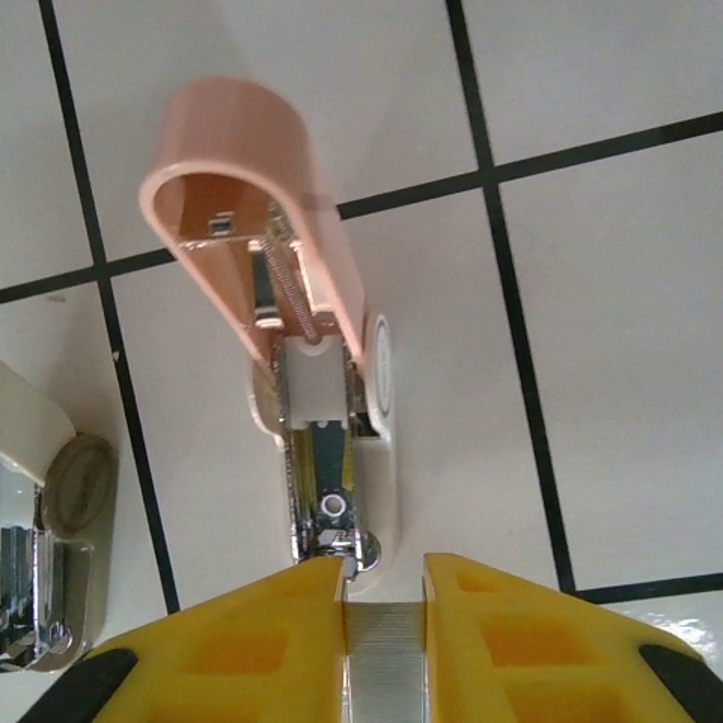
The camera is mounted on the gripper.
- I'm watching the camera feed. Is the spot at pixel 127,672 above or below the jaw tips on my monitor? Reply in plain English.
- The spot at pixel 127,672 appears below the jaw tips in the 2D image.
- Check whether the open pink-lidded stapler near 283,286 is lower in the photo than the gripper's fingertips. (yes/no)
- No.
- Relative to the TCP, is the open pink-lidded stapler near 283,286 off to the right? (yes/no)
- No.
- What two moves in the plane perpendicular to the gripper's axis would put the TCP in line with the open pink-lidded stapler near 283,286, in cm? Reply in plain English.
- It's 1.7 cm left and 3.9 cm up.
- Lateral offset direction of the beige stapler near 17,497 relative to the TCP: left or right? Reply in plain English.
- From what I can see, left.
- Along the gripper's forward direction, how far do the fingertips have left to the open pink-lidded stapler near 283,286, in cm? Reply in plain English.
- About 3.1 cm along the axis.
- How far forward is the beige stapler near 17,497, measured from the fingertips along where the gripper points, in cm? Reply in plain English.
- That'd be 4.1 cm.
